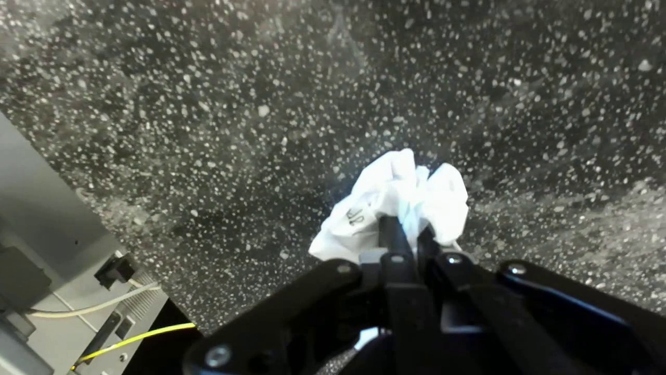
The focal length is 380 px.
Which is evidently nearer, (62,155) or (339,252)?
(339,252)

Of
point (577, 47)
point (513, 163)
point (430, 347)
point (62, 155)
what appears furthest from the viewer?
point (62, 155)

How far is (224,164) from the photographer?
18.1 cm

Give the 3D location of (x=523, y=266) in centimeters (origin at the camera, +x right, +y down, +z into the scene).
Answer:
(5.9, 2.4, 12.0)

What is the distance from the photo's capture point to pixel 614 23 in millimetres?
132

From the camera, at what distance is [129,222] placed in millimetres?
208

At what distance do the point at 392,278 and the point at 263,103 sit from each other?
0.093 meters

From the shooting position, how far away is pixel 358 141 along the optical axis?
0.167m

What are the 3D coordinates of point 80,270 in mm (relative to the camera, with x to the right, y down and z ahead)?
(-334, 106, 502)

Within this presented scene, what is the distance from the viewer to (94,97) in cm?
17.0

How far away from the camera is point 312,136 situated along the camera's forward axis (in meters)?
0.168

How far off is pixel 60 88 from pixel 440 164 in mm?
172

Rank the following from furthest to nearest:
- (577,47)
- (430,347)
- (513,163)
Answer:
(513,163) → (577,47) → (430,347)

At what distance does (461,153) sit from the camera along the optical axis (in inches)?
6.47

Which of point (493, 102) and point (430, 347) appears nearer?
point (430, 347)

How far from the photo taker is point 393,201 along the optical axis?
0.525 ft

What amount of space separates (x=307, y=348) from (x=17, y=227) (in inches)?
17.14

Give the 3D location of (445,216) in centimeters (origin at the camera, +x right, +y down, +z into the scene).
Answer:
(4.4, 1.1, 15.3)

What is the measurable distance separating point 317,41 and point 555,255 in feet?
0.496

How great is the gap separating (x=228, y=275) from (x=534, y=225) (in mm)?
165

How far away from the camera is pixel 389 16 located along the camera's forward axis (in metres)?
0.139

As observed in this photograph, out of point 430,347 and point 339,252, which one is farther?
point 339,252

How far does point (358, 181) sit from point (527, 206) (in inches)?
3.08
